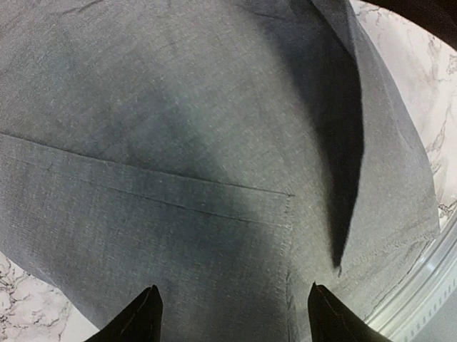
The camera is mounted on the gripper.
Is the grey cloth seen at 172,128 at a distance of less than 4 centimeters from the tips of the gripper fingers?
A. No B. Yes
A
